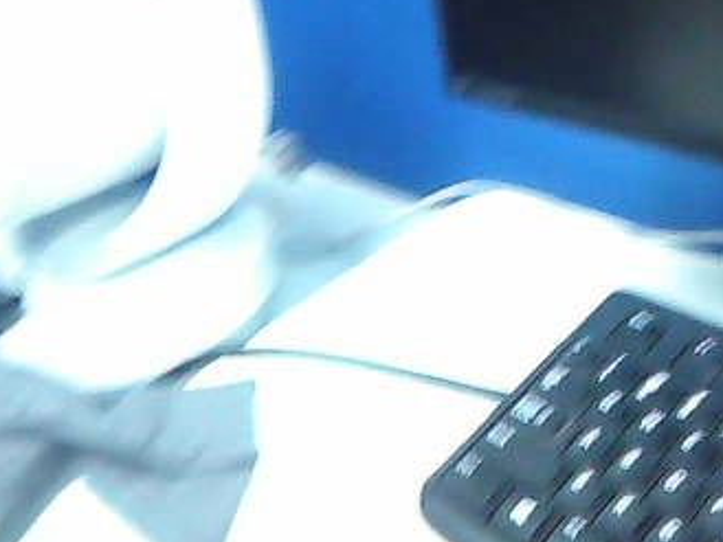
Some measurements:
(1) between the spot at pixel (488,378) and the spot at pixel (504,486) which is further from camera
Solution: the spot at pixel (488,378)
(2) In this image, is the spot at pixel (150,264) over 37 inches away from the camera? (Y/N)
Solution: N
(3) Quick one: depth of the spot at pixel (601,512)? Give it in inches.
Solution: 14.1 inches
